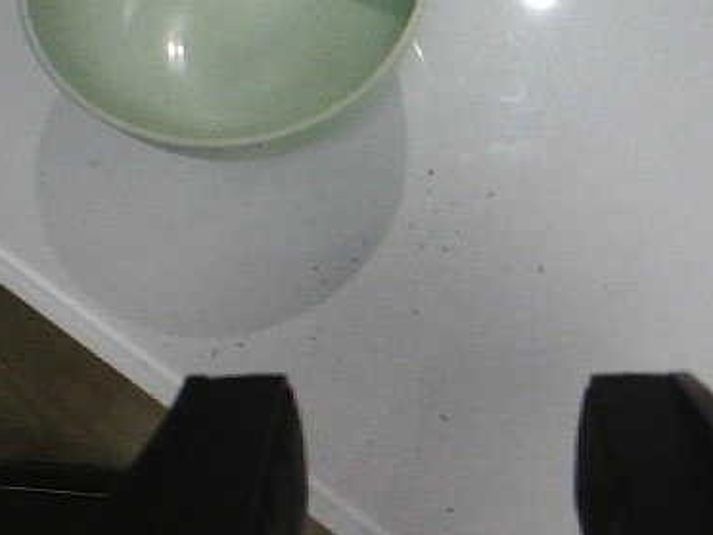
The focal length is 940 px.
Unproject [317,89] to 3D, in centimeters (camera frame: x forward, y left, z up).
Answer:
(34.5, 1.5, 6.6)

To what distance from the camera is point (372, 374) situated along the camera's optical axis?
33.0 cm

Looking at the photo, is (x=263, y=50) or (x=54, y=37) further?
(x=263, y=50)

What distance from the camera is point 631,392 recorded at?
0.345 ft

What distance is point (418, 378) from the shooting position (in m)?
0.328

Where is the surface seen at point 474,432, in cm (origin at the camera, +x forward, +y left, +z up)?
(32.2, -4.0, -5.5)

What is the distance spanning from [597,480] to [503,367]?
0.227 m

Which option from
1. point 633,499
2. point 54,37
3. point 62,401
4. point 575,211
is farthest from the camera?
point 62,401

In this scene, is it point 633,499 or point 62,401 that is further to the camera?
point 62,401

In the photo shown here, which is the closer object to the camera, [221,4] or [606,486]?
[606,486]

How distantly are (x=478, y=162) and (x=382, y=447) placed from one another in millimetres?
109

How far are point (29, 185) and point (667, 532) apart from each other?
0.313 meters

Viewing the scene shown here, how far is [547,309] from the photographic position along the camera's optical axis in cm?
33.2

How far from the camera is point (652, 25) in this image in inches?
14.13

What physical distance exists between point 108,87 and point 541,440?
0.189 meters

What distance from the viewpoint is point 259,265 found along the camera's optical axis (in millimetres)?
342

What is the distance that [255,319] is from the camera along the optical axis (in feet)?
1.107

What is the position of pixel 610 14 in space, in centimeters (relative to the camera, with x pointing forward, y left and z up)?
(36.1, -10.0, 10.0)

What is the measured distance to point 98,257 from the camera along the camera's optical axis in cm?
34.7

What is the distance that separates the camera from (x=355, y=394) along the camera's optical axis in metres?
0.329

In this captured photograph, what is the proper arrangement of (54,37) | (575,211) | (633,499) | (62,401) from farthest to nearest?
(62,401), (575,211), (54,37), (633,499)

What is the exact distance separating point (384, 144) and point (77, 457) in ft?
2.798

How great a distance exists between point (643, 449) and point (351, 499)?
0.766 feet
